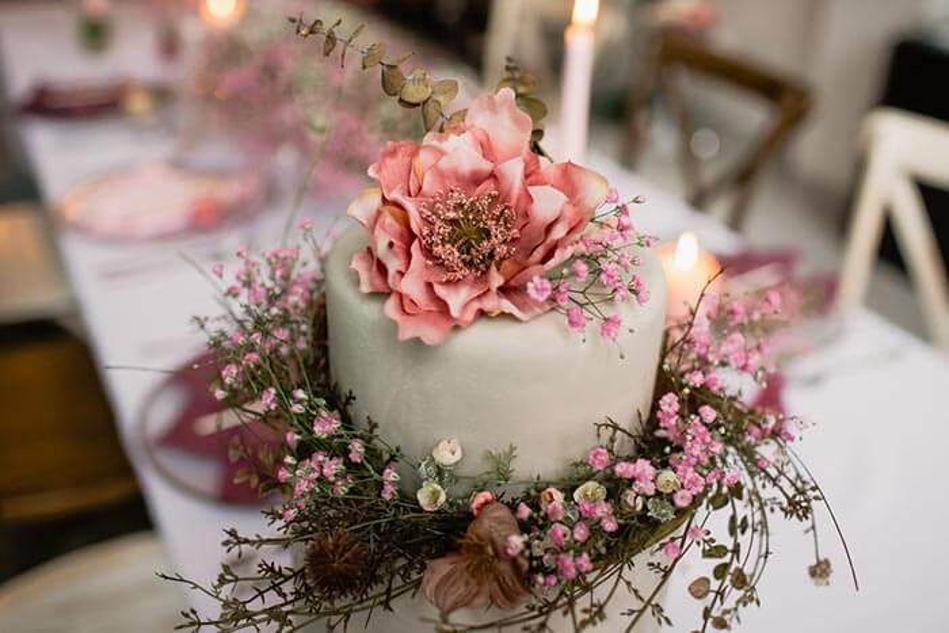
- For my lab report, what is the width of the pink flower arrangement @ (471, 221) (millimeters)? Roughly is fine. Answer in JSON.
- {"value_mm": 116}
- the depth at the pink napkin @ (216, 439) (millimeters)? Roughly is fine. Answer in JSON.
- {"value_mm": 939}
